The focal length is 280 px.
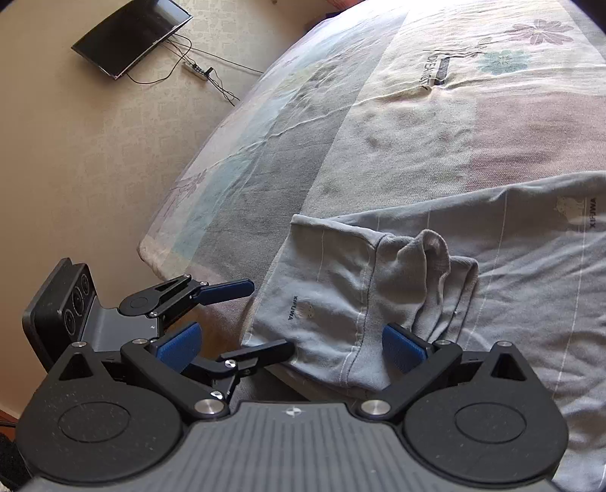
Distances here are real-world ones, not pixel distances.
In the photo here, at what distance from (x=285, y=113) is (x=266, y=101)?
0.240 meters

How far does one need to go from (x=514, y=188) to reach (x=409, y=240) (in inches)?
2.84

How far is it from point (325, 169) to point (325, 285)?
150 mm

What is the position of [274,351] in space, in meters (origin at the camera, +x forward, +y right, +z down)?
(0.183, -0.013, 0.062)

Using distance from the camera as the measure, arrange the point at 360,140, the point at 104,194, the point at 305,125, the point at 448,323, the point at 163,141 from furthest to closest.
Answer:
the point at 163,141 → the point at 104,194 → the point at 305,125 → the point at 360,140 → the point at 448,323

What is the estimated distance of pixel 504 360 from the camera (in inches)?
2.74

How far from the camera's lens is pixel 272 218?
0.327m

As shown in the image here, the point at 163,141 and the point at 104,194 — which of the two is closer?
the point at 104,194

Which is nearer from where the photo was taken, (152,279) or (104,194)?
(104,194)

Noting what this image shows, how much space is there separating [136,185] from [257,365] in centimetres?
155.0

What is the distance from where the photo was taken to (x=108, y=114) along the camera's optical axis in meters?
1.183

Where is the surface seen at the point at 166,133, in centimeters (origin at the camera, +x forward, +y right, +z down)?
(143.3, -76.2, -75.2)

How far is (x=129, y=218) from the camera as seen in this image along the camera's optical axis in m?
1.368

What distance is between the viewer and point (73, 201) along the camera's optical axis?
1.143 metres

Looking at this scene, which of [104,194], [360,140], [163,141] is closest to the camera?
[360,140]

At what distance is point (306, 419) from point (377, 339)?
0.337 feet

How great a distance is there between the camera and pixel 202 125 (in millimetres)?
1562

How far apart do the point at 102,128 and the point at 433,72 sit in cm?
163.0

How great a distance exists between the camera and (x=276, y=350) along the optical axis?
184 millimetres

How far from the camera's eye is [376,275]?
162mm

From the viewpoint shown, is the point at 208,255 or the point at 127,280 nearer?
the point at 208,255

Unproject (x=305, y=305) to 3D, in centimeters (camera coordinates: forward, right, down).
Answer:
(20.5, 0.8, 3.4)

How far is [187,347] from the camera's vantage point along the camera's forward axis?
0.113 meters
